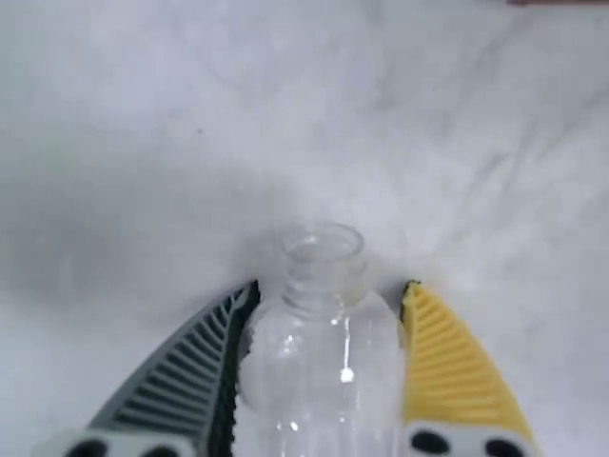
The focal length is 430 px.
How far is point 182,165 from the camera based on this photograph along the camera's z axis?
0.384ft

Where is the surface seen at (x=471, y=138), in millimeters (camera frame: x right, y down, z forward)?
(44, -24, 113)

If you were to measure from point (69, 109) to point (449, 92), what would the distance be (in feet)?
0.317

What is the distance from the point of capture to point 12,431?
162 millimetres

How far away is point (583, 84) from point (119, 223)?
12.9cm

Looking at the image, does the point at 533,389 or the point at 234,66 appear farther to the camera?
the point at 533,389

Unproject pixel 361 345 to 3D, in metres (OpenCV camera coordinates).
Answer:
(0.014, 0.028, 0.107)

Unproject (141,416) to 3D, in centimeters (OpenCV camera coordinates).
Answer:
(-3.2, 3.6, 8.3)

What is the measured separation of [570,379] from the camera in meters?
0.147

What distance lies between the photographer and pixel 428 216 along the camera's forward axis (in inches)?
4.83

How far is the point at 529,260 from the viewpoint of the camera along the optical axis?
0.129 metres

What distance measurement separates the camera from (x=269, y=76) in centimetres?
10.7

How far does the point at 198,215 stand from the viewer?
0.406 feet

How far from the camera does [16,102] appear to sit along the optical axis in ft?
0.361

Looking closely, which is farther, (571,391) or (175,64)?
(571,391)

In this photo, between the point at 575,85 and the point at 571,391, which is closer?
the point at 575,85

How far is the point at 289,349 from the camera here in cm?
10.8

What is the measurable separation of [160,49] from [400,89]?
60mm

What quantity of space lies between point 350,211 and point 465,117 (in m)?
0.039

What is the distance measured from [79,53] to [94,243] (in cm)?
5.3

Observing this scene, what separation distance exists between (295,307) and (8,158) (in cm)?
8.7
